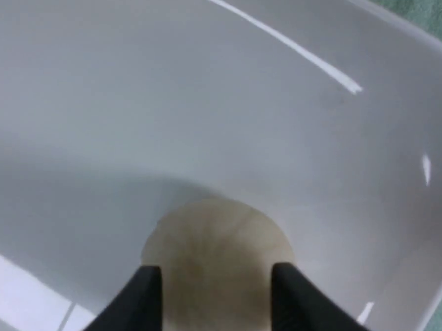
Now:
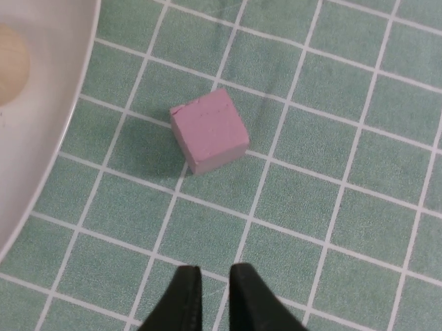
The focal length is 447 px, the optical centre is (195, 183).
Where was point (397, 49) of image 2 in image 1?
out of view
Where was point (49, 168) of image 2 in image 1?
out of view
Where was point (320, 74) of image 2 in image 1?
out of view
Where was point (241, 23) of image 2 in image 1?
out of view
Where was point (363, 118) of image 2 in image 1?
out of view
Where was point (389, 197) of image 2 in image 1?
out of view
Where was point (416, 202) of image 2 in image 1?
out of view
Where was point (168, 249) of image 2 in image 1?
out of view
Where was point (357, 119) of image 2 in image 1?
out of view
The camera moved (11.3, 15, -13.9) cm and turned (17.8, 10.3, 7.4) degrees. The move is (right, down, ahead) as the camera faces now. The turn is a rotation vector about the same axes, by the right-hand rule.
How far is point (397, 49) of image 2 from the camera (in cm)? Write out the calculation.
Same point in image 1: out of view, so can't triangulate
Estimated depth: about 30.9 cm
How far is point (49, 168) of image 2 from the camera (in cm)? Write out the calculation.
Same point in image 1: out of view, so can't triangulate
Estimated depth: about 26.8 cm
